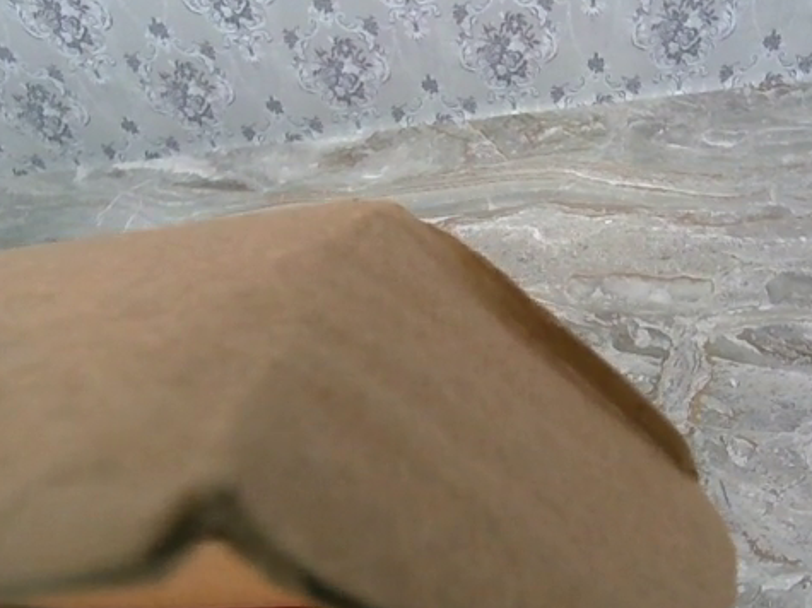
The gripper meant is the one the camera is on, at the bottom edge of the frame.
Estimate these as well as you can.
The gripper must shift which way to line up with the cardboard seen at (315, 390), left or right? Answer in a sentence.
With respect to the fingers, the cardboard seen at (315, 390) is located on the left.

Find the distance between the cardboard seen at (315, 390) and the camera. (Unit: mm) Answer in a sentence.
The cardboard seen at (315, 390) sits 46 mm from the camera.

